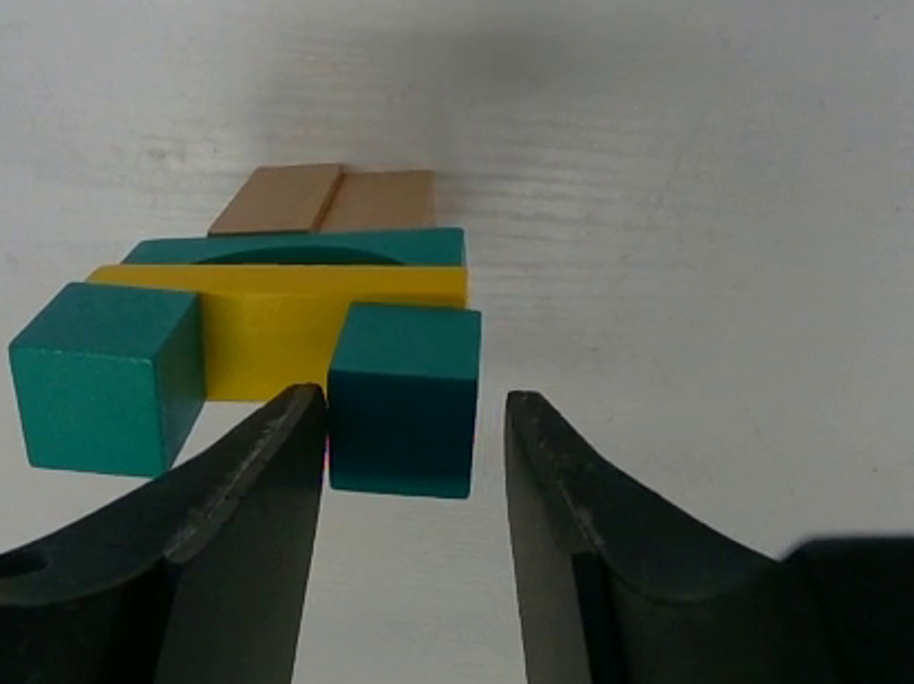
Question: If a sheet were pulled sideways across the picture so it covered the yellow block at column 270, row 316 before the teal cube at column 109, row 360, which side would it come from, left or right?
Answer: right

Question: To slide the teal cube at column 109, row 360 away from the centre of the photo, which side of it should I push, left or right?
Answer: right

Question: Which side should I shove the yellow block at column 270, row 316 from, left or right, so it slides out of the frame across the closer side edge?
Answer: right

